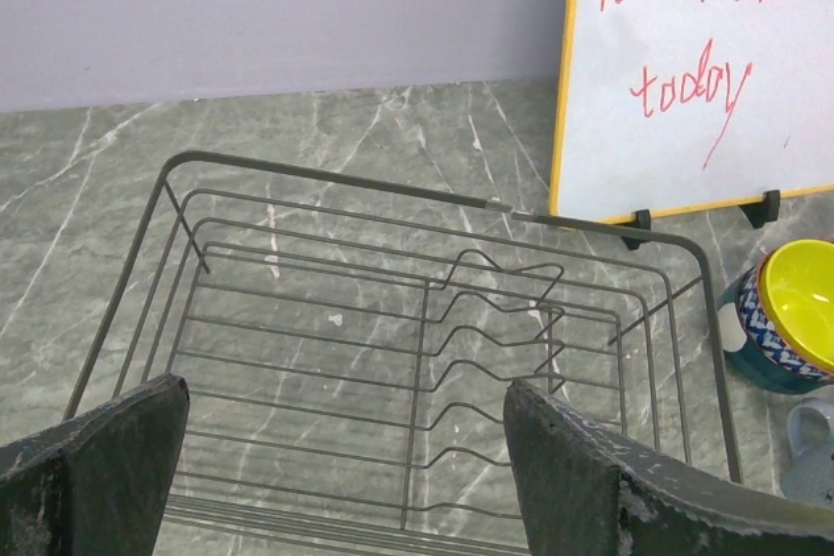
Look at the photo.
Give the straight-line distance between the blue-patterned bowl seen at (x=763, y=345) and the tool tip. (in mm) Estimated at 431 millimeters.
